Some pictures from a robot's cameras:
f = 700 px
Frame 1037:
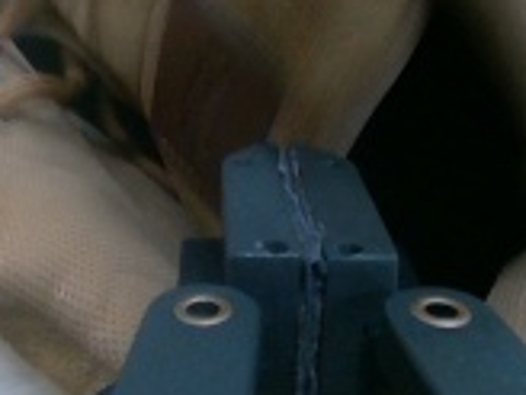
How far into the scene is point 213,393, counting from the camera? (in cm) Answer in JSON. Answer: {"answer_cm": 6.3}
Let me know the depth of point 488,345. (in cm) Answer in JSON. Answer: {"answer_cm": 7.0}
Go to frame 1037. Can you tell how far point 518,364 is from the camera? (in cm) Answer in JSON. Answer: {"answer_cm": 6.7}
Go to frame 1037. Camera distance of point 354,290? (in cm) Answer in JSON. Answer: {"answer_cm": 8.4}
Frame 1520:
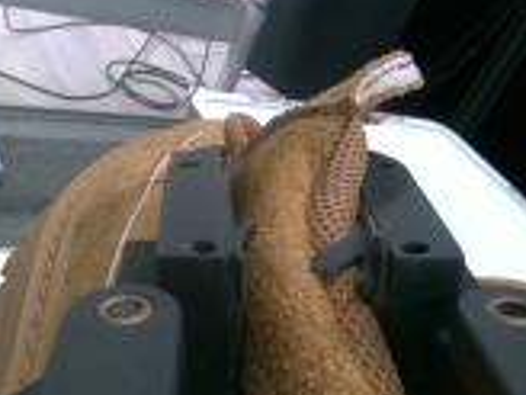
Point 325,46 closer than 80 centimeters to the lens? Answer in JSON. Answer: {"answer": false}
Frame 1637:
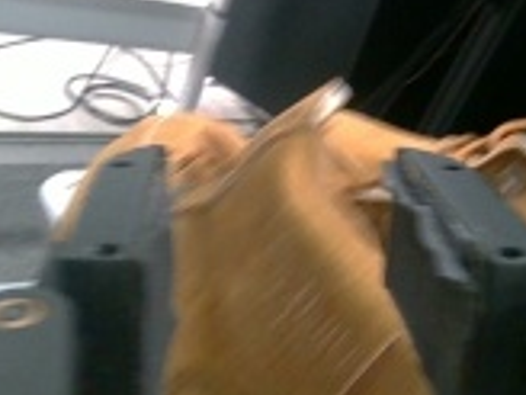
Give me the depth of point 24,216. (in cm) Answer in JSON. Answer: {"answer_cm": 154.3}
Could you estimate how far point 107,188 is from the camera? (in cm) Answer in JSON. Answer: {"answer_cm": 9.7}
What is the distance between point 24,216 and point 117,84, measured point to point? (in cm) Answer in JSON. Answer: {"answer_cm": 77.1}
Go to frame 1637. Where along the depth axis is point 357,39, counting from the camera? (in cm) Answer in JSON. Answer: {"answer_cm": 173.9}
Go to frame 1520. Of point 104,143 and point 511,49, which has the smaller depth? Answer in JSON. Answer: {"answer": "point 511,49"}
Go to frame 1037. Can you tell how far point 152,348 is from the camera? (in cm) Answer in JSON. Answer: {"answer_cm": 6.9}
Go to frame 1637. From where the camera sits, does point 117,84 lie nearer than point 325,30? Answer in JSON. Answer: {"answer": false}
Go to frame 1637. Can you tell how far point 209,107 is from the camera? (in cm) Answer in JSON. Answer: {"answer_cm": 232.0}
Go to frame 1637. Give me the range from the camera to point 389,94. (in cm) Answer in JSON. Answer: {"answer_cm": 172.7}
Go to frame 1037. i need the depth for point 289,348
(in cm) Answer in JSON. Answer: {"answer_cm": 8.5}
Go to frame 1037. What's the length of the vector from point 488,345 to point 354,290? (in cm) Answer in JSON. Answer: {"answer_cm": 1.8}
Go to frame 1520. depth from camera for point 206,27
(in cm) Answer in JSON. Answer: {"answer_cm": 196.9}
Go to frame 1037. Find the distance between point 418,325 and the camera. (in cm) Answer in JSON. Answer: {"answer_cm": 7.4}
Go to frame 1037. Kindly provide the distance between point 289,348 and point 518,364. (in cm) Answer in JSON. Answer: {"answer_cm": 2.8}
